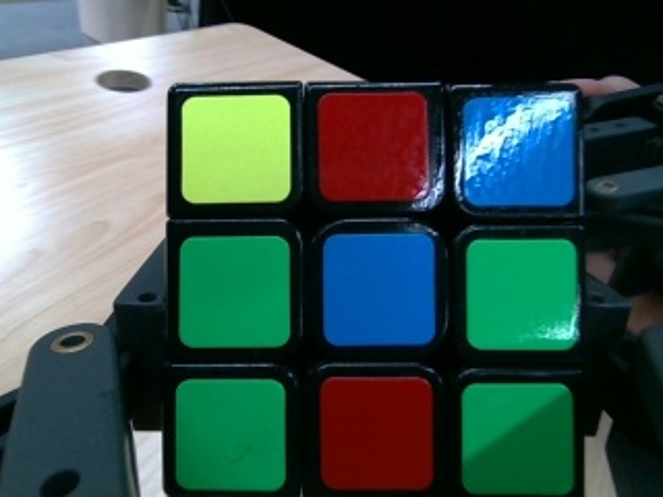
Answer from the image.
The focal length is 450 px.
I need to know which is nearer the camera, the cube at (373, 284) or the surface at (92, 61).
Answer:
the cube at (373, 284)
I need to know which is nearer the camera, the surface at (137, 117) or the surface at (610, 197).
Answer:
the surface at (610, 197)
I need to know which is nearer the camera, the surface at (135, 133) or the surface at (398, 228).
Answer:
the surface at (398, 228)
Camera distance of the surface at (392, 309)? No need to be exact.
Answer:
roughly 68 mm
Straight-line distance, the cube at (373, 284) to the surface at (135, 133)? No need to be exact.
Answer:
roughly 344 mm
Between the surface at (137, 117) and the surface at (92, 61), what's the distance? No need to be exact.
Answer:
roughly 119 mm
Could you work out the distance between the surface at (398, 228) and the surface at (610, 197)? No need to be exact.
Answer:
roughly 106 mm
